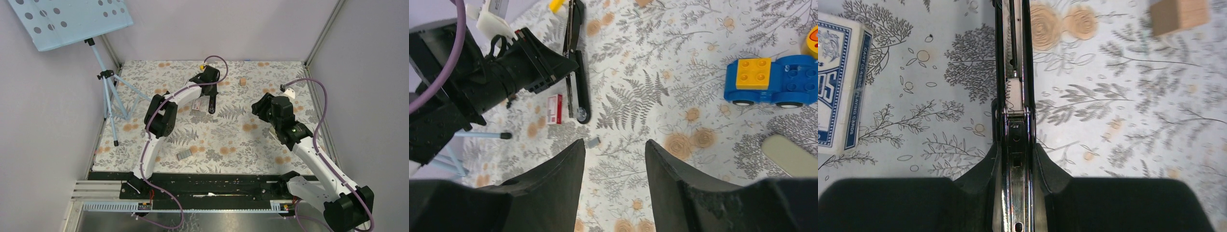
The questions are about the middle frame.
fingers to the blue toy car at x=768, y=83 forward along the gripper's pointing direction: 9.8 cm
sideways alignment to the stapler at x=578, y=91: Left by 7.4 cm
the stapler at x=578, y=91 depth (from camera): 42.1 cm
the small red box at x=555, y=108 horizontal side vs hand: Left
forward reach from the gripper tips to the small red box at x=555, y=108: 23.4 cm
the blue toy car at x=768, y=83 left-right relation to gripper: Right
